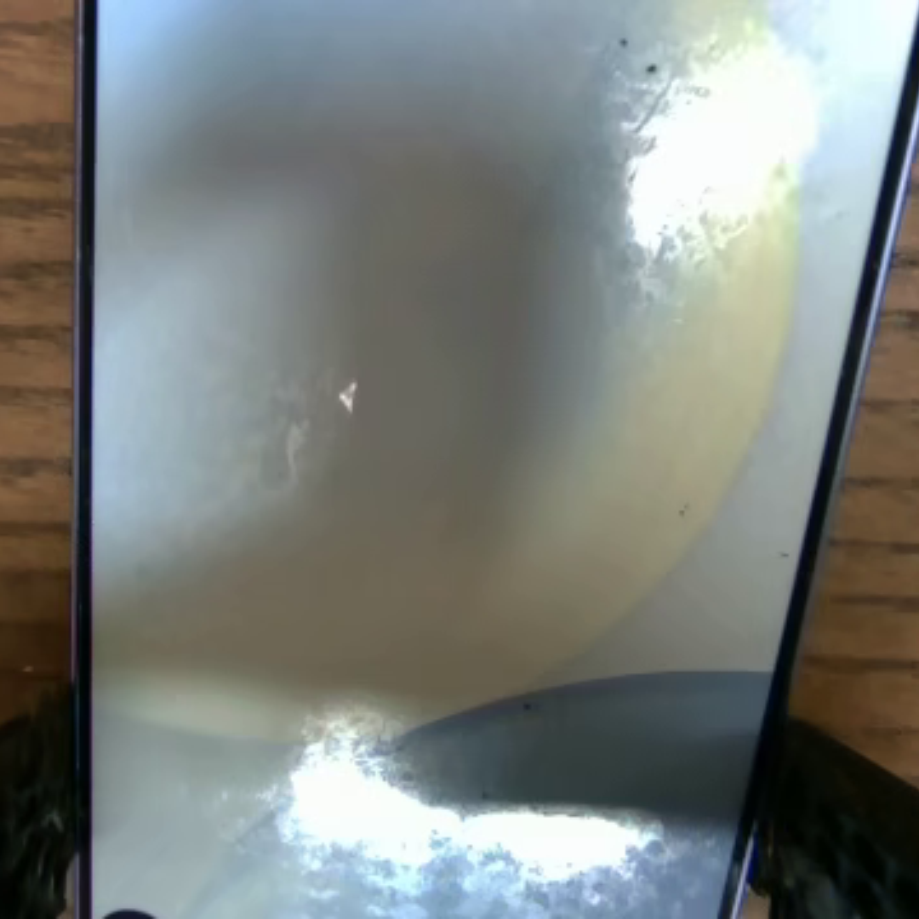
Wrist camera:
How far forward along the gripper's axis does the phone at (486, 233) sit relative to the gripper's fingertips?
13 millimeters
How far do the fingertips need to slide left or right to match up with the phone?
right 7 millimeters
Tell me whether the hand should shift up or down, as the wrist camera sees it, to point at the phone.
up
